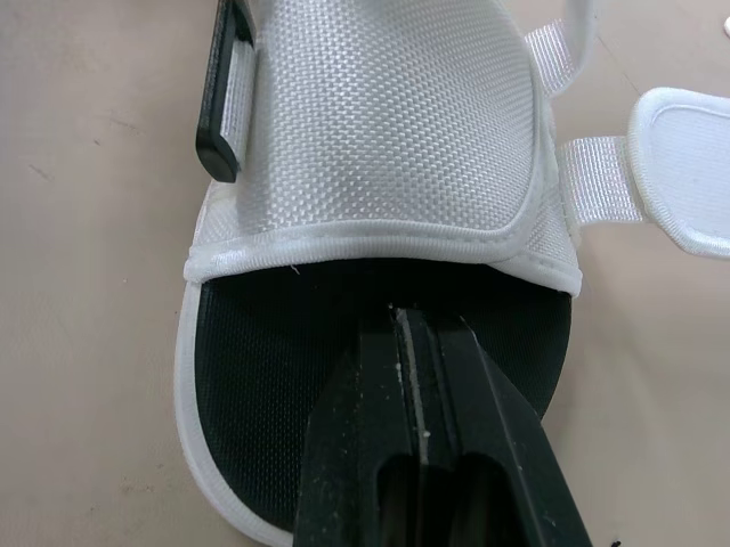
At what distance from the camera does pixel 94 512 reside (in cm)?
8.6

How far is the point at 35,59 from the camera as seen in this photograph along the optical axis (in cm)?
13.2

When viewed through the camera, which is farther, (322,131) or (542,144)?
(542,144)

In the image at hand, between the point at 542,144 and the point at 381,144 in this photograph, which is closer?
the point at 381,144

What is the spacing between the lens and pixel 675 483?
0.440 ft

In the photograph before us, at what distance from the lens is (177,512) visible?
0.291ft

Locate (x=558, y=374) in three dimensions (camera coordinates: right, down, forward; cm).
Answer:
(4.8, 2.4, 11.1)

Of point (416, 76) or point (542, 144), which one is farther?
point (542, 144)

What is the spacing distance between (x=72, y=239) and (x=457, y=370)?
100 mm

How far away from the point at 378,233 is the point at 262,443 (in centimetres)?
4.4

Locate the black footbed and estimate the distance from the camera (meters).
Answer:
(264, 329), 0.087 meters

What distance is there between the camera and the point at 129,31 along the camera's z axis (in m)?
0.148

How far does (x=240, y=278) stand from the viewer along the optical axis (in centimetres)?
8.8

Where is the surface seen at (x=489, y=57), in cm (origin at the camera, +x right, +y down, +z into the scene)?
(3.0, -5.4, 10.9)

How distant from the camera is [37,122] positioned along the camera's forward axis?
0.122m

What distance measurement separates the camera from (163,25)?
15.4 cm

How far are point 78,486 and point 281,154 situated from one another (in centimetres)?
7.6

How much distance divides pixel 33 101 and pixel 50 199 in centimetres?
3.5
